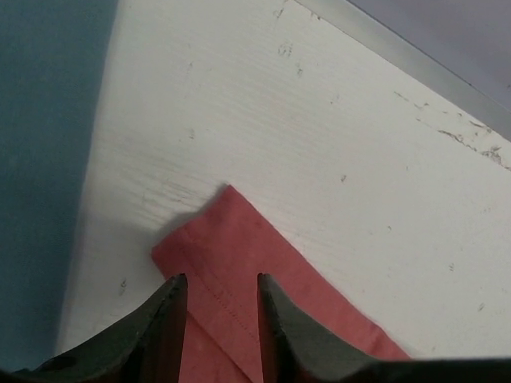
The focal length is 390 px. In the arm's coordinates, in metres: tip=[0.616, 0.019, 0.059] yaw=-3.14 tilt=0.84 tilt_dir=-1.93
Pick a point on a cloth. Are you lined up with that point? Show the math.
Cloth: pixel (228, 245)
Where the gripper would land if lowered vertically: (196, 261)
Error right in the picture ≈ 0.016 m
Error up in the picture ≈ 0.006 m
Picture right, in the arm's axes = (cos(yaw), sin(yaw)) = (cos(-3.14), sin(-3.14)) = (-1.000, -0.002)
Picture up, in the arm's axes = (-sin(yaw), cos(yaw)) = (0.002, -1.000)
Move = error right * picture right + error up * picture up = 0.016 * (-1.000, -0.002) + 0.006 * (0.002, -1.000) = (-0.016, -0.006) m
New position = tip + move = (0.616, 0.019) + (-0.016, -0.006) = (0.600, 0.013) m
Length of the move = sqrt((-0.016)^2 + (-0.006)^2) = 0.017 m
Lined up (within 0.02 m)? 0.017 < 0.02, so yes
